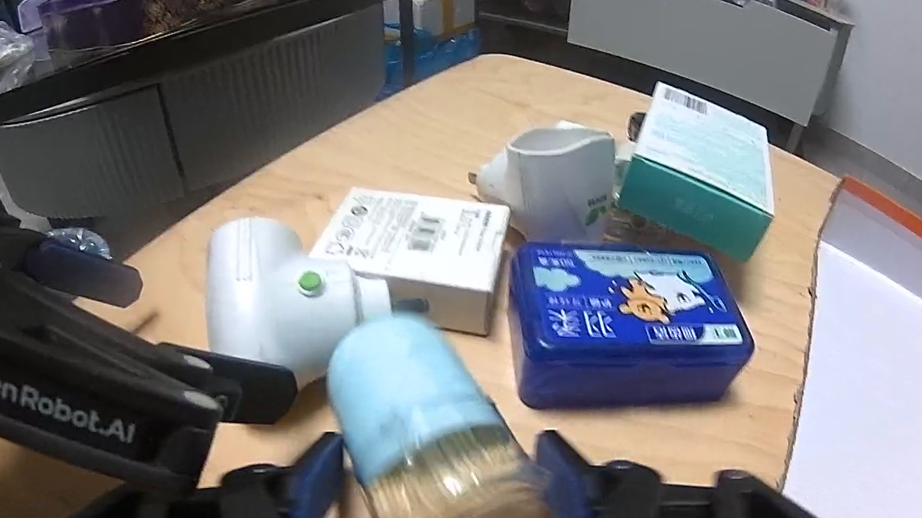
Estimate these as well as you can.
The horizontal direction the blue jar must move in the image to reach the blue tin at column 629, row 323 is right.
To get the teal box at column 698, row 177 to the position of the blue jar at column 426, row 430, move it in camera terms 114 millimeters left, 85 millimeters down and 80 millimeters back.
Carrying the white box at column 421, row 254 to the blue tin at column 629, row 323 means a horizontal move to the right in the frame.
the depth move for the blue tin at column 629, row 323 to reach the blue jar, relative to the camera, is closer
